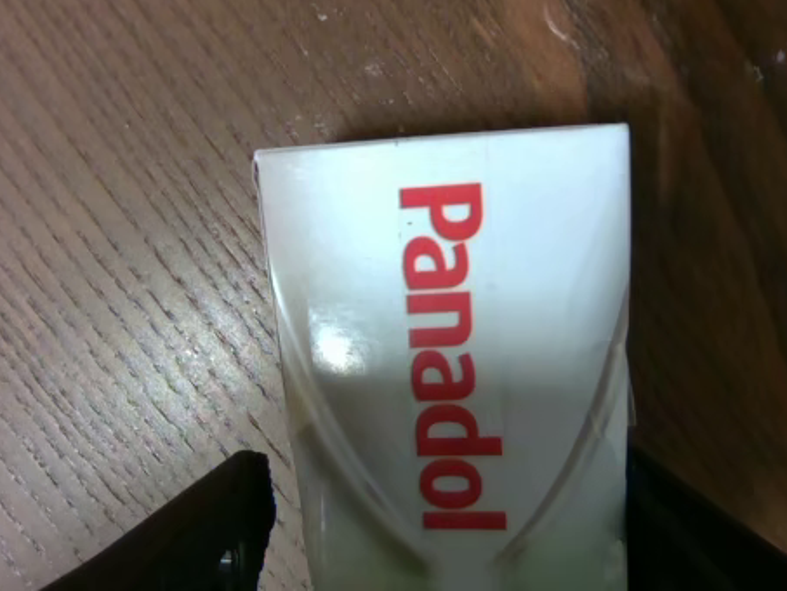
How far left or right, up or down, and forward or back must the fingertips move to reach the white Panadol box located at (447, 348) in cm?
0.4 cm to the right; 3.1 cm up; 0.7 cm back
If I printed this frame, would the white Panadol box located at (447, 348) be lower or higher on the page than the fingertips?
higher
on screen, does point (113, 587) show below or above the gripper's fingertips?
below
